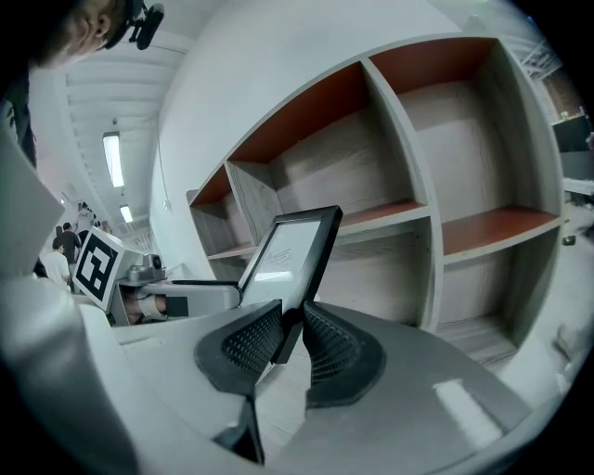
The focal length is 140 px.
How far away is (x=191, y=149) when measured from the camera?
0.582 m

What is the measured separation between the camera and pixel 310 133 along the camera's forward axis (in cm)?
27.7

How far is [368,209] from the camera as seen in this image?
0.268m

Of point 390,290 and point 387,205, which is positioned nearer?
point 387,205

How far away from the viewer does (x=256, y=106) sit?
0.319 metres

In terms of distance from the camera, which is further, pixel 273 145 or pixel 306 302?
pixel 273 145

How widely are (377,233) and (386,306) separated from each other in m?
0.204

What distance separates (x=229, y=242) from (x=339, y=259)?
433 millimetres

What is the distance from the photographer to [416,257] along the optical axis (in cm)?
24.1

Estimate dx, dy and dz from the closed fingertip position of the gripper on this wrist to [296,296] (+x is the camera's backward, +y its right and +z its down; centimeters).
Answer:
(-0.7, 0.8, 0.0)

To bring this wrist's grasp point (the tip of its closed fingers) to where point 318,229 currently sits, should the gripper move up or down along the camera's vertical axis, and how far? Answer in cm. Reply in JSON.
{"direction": "up", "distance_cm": 5.8}

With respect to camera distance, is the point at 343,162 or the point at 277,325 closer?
the point at 277,325

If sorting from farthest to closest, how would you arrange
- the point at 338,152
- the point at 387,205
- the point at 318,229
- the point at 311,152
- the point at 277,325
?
the point at 311,152 → the point at 338,152 → the point at 387,205 → the point at 318,229 → the point at 277,325

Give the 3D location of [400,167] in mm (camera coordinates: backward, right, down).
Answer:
(-207, 191, -122)

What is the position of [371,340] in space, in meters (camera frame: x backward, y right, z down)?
(-0.054, 0.037, 0.052)

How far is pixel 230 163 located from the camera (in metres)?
0.273

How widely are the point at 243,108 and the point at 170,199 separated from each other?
119.6cm

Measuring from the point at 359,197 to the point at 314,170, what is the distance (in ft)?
0.395

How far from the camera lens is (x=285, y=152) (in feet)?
1.086

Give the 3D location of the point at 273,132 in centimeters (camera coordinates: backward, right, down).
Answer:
(-23.4, -4.3, -19.7)

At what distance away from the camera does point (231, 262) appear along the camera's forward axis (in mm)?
538

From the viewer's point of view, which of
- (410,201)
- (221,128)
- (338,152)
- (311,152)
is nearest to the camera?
(410,201)

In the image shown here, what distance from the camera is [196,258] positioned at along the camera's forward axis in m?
0.954

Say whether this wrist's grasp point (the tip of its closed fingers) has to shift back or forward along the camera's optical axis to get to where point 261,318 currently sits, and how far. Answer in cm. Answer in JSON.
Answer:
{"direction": "back", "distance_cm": 2.4}

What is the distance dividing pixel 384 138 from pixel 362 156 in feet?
0.186

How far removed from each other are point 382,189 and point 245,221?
11.35 inches

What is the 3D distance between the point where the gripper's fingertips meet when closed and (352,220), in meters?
0.158
